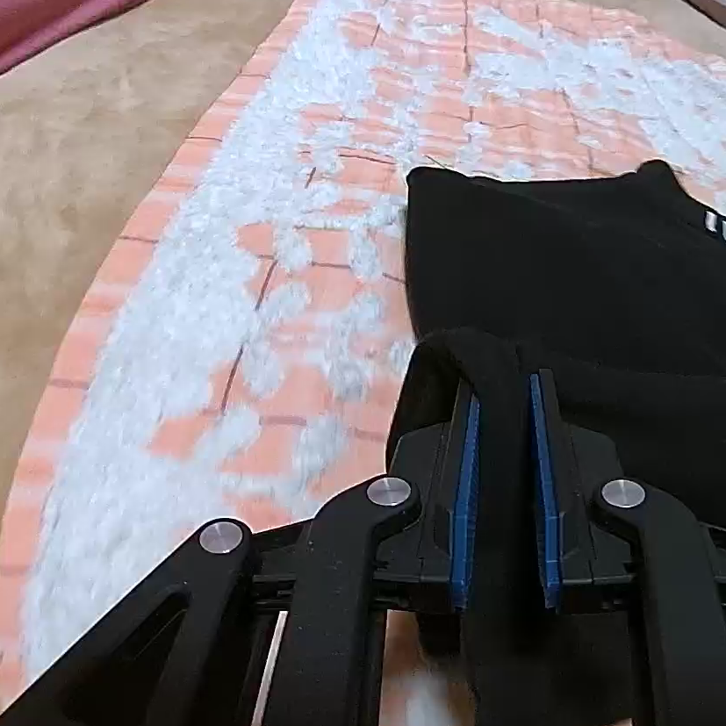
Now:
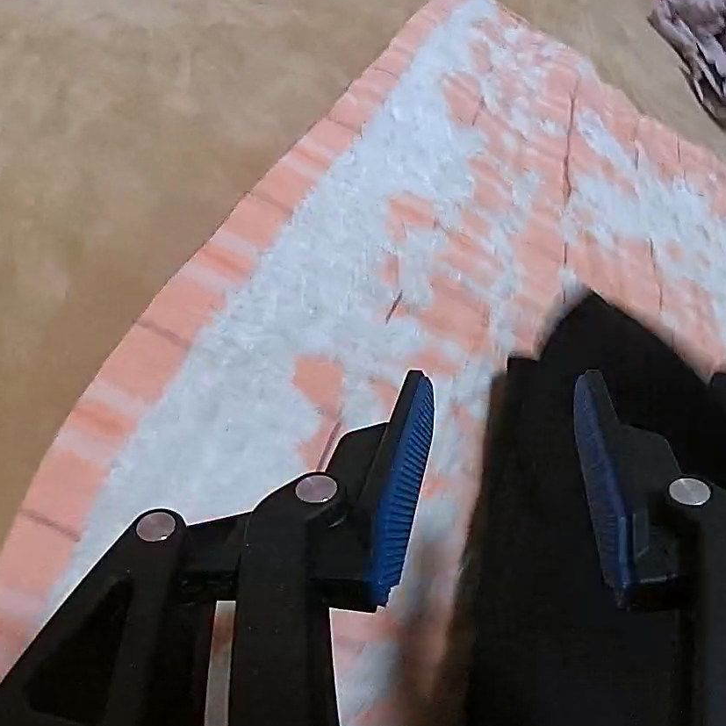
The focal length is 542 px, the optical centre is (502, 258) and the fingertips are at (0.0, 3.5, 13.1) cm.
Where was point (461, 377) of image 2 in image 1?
[373, 210]
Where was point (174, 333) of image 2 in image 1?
[145, 237]
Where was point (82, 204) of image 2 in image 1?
[70, 185]
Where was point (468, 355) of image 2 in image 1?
[378, 194]
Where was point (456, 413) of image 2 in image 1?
[372, 235]
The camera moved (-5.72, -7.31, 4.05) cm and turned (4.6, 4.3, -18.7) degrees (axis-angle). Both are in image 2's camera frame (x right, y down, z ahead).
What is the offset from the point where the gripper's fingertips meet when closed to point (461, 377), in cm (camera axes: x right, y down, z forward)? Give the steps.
Match in image 1: (373, 210)
Lens distortion: small
With the camera's turn undone = (373, 210) rotated by (-4.6, -4.3, 18.7) degrees = (347, 206)
Disparity in y = 206 - 377 = -171 px
Pixels from centre = 206 - 258 = -52 px
Depth = (focal length · move down - pixels from centre · move ahead) / disparity = (542 · (-7.31) - (-52) · 4.05) / (-171) = (-3962.02 - (-210.6)) / (-171) = -3751.42 / (-171) = 21.9 cm
Right of the camera = (x - centre x) · depth / focal length = (461 - 502) · 21.9 / 542 = -1.7 cm
Down from the camera = (y - centre y) · depth / focal length = (377 - 258) · 21.9 / 542 = 4.8 cm
Offset = (right, down, depth) - fingertips = (-1.7, 4.8, 21.9) - (0.0, 3.5, 13.1) = (-1.7, 1.3, 8.8) cm
Would the fingertips close on that exact spot? no
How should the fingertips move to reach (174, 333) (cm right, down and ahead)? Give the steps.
Match in image 1: (145, 237)
Lens distortion: too large to triangulate
Depth ≈ 15.6 cm
Right of the camera ≈ -11.0 cm
Down from the camera ≈ 2.5 cm
Offset = (right, down, depth) - fingertips = (-11.0, 2.5, 15.6) - (0.0, 3.5, 13.1) = (-11.0, -1.0, 2.5) cm
Would the fingertips close on that exact spot? no
